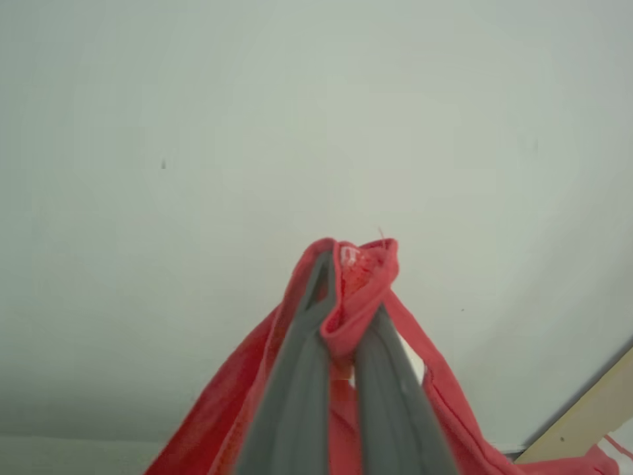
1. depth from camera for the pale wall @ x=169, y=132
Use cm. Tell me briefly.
Approximately 32.5 cm.
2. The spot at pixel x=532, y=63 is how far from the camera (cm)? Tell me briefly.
44.3 cm.
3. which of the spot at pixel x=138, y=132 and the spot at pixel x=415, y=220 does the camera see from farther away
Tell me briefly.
The spot at pixel x=415, y=220.
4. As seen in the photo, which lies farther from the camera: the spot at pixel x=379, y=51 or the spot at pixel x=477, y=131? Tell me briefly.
The spot at pixel x=477, y=131 is the farther one.
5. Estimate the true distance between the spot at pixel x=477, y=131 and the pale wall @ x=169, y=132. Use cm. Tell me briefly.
Just about 40.5 cm.
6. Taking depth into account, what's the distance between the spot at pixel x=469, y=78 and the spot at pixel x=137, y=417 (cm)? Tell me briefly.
That's roughly 67.1 cm.
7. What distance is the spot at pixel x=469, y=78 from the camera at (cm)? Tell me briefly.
42.0 cm.
